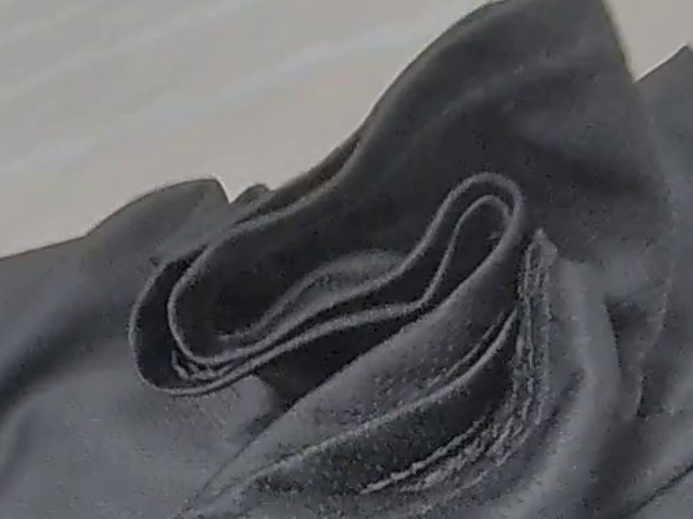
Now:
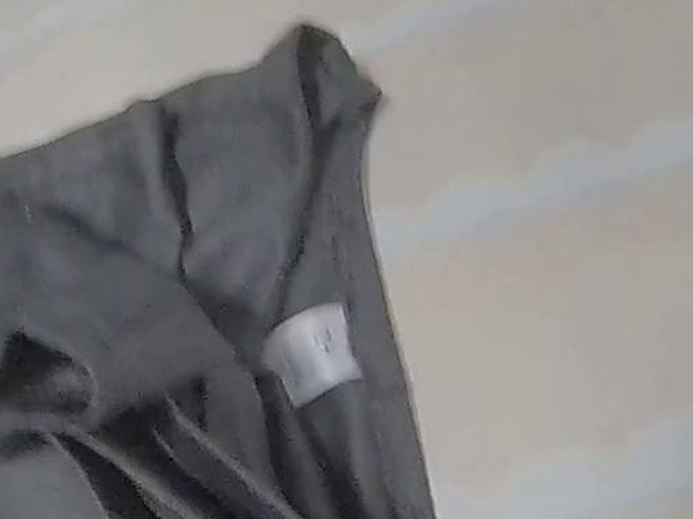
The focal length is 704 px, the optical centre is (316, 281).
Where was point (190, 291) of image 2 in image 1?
[642, 324]
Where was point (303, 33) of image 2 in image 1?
[691, 61]
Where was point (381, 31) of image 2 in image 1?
out of view
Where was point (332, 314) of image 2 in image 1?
out of view
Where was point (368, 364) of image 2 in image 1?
out of view
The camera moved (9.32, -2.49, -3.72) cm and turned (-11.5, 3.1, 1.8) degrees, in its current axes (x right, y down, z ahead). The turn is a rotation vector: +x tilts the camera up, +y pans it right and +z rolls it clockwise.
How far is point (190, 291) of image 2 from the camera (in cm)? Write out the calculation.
Same point in image 1: (642, 324)
Lens distortion: too large to triangulate
Estimated depth ~ 17.9 cm
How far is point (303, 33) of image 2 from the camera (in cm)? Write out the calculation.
Same point in image 1: (691, 61)
Lens distortion: too large to triangulate
Estimated depth ~ 20.2 cm
